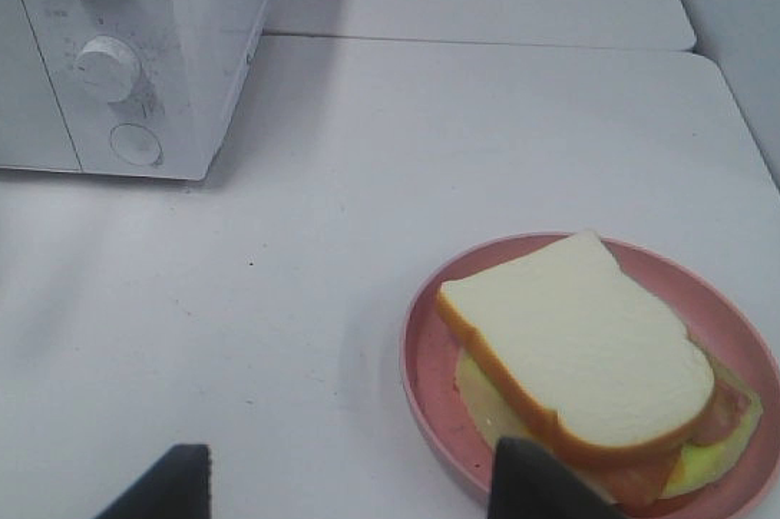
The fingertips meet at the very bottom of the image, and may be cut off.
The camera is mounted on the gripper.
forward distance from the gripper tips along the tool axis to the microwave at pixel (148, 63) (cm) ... 38
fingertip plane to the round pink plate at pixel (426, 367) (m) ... 0.27
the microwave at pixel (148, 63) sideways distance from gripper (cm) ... 12 left
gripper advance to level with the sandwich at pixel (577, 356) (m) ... 0.23
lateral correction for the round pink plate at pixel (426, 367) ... right
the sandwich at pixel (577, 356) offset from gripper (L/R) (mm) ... 121 right
